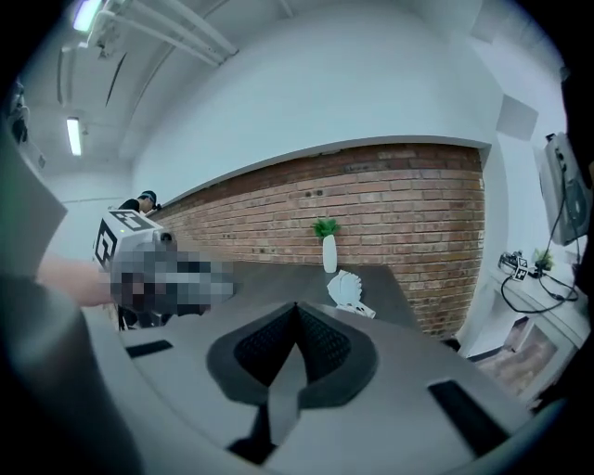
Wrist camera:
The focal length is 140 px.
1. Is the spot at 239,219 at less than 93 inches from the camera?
Yes
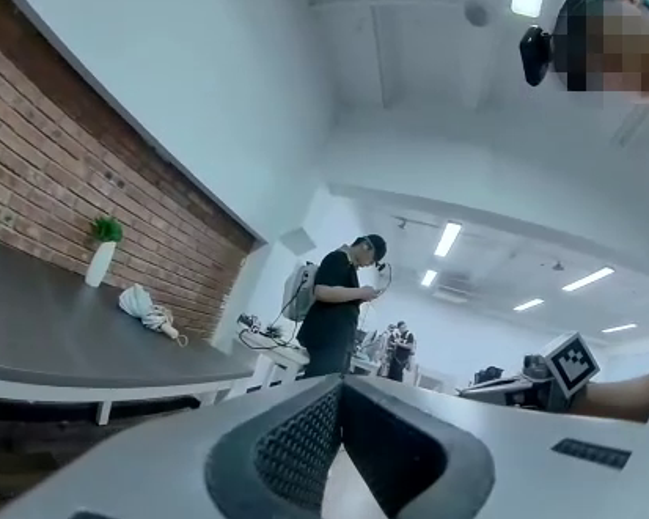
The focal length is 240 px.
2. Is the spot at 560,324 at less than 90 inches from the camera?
No
